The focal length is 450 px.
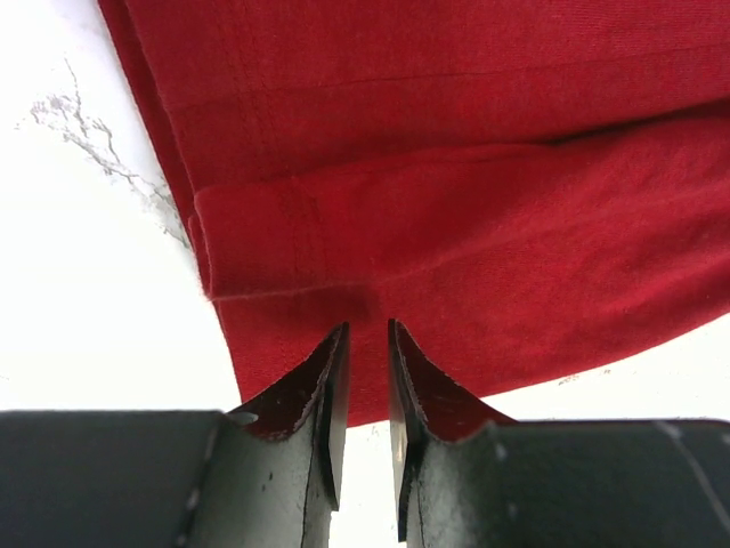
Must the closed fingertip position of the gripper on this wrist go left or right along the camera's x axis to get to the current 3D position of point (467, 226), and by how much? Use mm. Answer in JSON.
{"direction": "right", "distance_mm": 28}

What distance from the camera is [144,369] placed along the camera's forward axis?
15.4 cm

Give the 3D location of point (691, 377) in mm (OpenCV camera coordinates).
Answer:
(177, 56, 244)

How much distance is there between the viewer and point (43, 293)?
13.1cm

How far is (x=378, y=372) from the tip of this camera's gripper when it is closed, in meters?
0.029

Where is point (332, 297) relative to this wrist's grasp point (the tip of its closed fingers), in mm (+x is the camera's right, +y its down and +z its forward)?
(-11, -11, 2)

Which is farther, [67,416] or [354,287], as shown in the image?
[354,287]

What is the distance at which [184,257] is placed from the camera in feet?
0.445

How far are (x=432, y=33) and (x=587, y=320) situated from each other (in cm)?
12.7

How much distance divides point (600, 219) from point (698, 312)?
7.6 centimetres

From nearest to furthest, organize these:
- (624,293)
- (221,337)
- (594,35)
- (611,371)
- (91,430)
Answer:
1. (91,430)
2. (594,35)
3. (221,337)
4. (624,293)
5. (611,371)

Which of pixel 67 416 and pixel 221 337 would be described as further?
pixel 221 337

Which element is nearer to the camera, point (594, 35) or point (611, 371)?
point (594, 35)

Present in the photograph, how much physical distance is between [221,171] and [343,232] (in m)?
0.038

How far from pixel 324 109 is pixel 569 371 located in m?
0.149

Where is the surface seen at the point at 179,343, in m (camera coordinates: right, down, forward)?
(-0.066, 0.023, 0.152)

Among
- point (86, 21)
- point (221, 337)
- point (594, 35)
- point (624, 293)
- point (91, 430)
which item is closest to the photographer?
point (91, 430)

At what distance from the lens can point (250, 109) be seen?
0.114m

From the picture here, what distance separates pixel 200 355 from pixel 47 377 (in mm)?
49

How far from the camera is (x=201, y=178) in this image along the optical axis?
0.120 metres

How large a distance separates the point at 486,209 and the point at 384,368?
0.076m

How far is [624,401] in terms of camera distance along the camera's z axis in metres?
0.240

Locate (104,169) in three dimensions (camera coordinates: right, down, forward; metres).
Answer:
(-0.071, -0.028, 0.117)

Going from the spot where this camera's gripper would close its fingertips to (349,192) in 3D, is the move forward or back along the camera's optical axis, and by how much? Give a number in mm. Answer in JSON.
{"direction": "back", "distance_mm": 32}

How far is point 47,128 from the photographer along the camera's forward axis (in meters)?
0.109

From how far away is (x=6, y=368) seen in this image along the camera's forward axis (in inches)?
5.56

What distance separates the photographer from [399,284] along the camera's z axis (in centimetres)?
15.3
